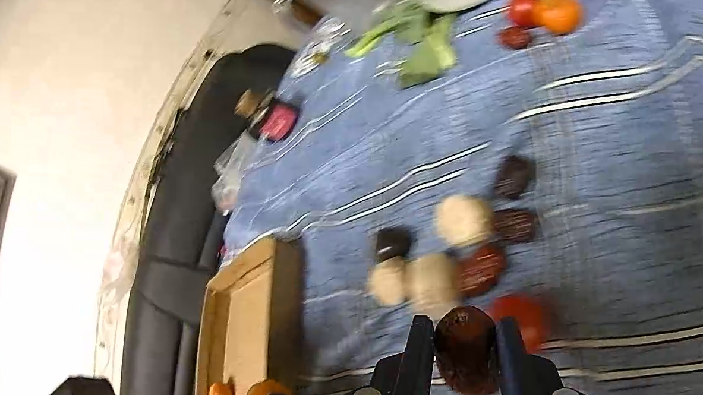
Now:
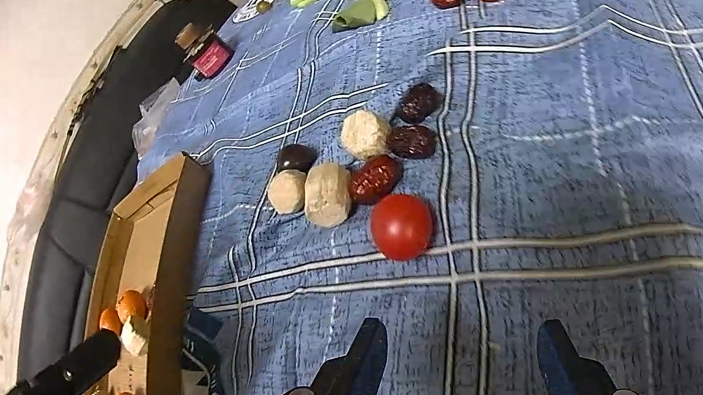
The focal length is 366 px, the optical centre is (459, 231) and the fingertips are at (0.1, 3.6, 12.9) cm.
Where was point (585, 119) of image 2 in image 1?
[695, 184]
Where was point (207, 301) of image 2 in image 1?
[322, 389]
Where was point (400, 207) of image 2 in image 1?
[514, 306]
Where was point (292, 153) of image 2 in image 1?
[388, 238]
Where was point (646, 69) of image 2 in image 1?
out of view
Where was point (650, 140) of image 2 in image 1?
out of view
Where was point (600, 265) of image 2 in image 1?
out of view
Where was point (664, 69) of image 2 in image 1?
out of view
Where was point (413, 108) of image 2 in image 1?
[509, 186]
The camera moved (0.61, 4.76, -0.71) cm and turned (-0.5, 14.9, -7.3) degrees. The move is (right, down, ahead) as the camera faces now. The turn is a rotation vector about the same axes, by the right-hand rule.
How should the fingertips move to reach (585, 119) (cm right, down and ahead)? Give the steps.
Match in image 1: (695, 184)
Lens distortion: too large to triangulate
Depth by eye: about 18.0 cm
Right of the camera: about 6.7 cm
Down from the camera: about -6.0 cm
From the fingertips = (right, down, depth) - fingertips = (6.7, -6.0, 18.0) - (0.1, 3.6, 12.9) = (6.6, -9.6, 5.1) cm
Between the fingers? no
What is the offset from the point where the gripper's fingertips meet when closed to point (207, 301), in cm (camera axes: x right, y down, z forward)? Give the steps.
Match in image 1: (322, 389)
Lens distortion: too large to triangulate
Depth by eye: about 21.8 cm
Right of the camera: about -18.4 cm
Down from the camera: about 5.1 cm
From the fingertips = (right, down, depth) - fingertips = (-18.4, 5.1, 21.8) - (0.1, 3.6, 12.9) = (-18.5, 1.5, 8.9) cm
Between the fingers? no
